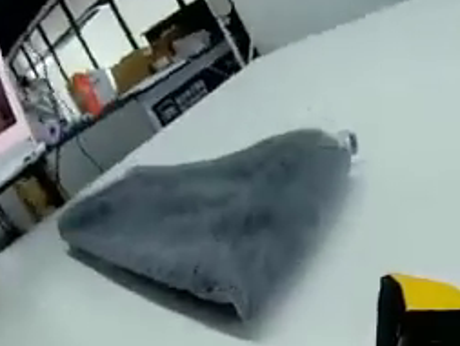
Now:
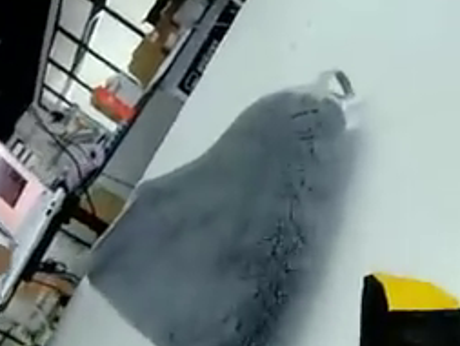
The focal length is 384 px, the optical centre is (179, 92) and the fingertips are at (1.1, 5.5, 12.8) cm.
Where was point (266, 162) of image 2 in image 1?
[279, 178]
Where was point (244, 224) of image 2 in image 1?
[242, 219]
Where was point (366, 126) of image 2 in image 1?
[363, 178]
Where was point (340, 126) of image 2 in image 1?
[344, 171]
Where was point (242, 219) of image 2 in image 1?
[241, 215]
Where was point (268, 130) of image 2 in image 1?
[294, 151]
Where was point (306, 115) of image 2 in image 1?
[330, 151]
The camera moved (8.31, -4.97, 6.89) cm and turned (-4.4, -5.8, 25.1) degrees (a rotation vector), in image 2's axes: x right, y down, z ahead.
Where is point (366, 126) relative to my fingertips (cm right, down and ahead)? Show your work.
Same point in image 1: (363, 178)
Lens distortion: large, but it mostly cancels out here
With the camera's turn undone = (363, 178) rotated by (4.4, 5.8, -25.1) degrees = (425, 54)
Disparity in y = 54 - 126 = -72 px
Pixels from centre = 54 - 92 = -38 px
Depth = (focal length * move down - pixels from centre * move ahead) / disparity = (384 * (-4.97) - (-38) * 6.89) / (-72) = (-1908.48 - (-261.82)) / (-72) = -1646.66 / (-72) = 22.9 cm
Right of the camera ~ 12.2 cm
Down from the camera ~ 2.2 cm
Offset = (right, down, depth) - fingertips = (12.2, 2.2, 22.9) - (1.1, 5.5, 12.8) = (11.1, -3.3, 10.1) cm
Between the fingers? no
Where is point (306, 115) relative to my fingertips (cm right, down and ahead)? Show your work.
Same point in image 1: (330, 151)
Lens distortion: too large to triangulate
Depth by eye ~ 20.9 cm
Right of the camera ~ 7.2 cm
Down from the camera ~ 1.3 cm
Offset = (right, down, depth) - fingertips = (7.2, 1.3, 20.9) - (1.1, 5.5, 12.8) = (6.1, -4.2, 8.1) cm
Between the fingers? no
